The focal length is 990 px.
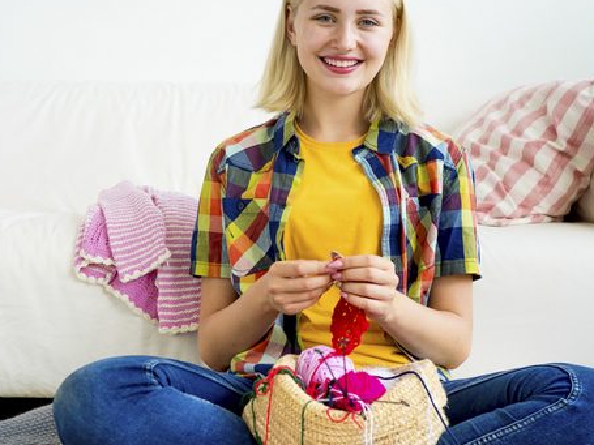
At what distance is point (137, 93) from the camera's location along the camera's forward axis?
246cm

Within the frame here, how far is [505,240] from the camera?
188cm

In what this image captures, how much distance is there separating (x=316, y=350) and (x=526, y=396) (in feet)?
0.97

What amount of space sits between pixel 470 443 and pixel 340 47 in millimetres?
572

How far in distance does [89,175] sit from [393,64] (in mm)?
1051

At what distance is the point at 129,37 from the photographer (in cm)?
272

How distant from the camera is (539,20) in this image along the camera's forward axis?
108 inches

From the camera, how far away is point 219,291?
152 centimetres

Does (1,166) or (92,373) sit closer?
(92,373)

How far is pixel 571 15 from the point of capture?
8.99ft

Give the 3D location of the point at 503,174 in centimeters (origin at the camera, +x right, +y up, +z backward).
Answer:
(43, 10, -208)

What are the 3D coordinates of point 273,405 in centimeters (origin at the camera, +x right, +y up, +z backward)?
(-3, -23, -123)

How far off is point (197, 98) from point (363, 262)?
1296 mm

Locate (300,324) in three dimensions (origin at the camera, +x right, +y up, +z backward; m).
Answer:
(0.01, -0.15, -1.47)

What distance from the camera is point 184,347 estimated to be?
181cm

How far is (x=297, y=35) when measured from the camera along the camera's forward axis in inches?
57.7

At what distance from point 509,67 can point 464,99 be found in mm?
393

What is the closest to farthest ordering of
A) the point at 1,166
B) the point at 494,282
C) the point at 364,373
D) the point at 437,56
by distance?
the point at 364,373, the point at 494,282, the point at 1,166, the point at 437,56

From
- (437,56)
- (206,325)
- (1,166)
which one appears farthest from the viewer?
(437,56)

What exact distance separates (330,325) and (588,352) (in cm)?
72

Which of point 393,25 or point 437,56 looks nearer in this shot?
point 393,25

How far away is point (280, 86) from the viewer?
153cm

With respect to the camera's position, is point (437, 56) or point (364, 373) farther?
point (437, 56)
